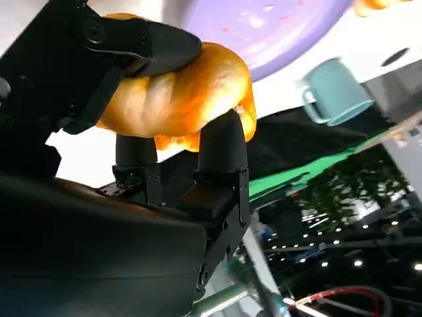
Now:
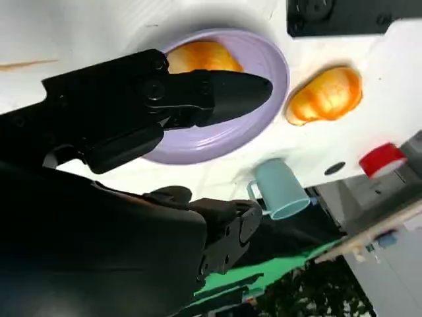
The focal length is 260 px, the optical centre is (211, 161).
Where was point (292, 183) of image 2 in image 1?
[350, 84]
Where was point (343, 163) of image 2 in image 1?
[405, 50]
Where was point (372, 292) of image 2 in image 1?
[410, 173]
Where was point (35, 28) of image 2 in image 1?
out of view
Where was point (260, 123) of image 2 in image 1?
[325, 25]
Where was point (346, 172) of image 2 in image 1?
[407, 59]
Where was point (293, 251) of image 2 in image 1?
[339, 149]
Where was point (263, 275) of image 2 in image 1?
[309, 173]
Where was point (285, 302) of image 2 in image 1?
[322, 189]
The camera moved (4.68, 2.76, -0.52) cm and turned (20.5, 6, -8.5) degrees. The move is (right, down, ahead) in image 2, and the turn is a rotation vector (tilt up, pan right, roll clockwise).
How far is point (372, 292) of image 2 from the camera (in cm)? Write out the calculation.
Match in image 1: (410, 173)
Lens distortion: small
With the camera's turn undone = (410, 173) rotated by (-20.5, -6, 8.5) degrees = (376, 297)
Shift in y = 297 - 292 = 5 px, too small to triangulate
Depth by eye ≈ 222.3 cm
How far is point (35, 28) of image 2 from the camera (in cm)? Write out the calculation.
Match in image 1: out of view, so can't triangulate
Depth by eye ≈ 19.2 cm
